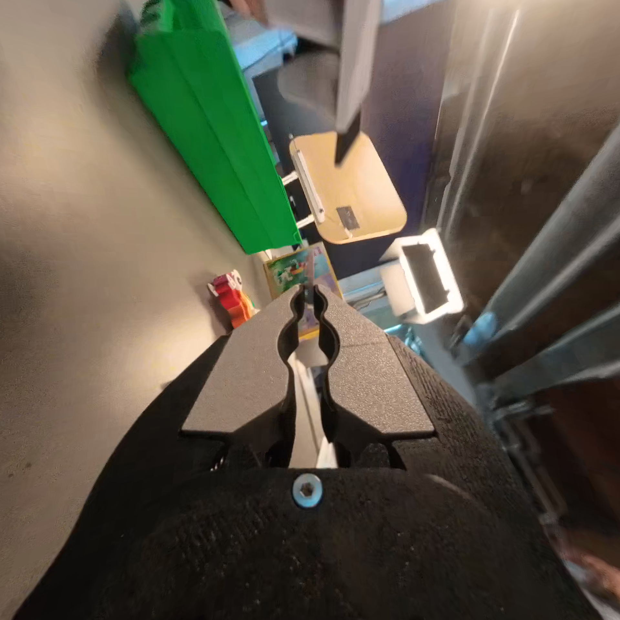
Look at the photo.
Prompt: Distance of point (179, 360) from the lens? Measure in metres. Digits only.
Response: 0.180

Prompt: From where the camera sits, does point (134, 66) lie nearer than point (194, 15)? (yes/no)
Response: yes

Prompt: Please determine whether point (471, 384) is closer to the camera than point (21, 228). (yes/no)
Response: no

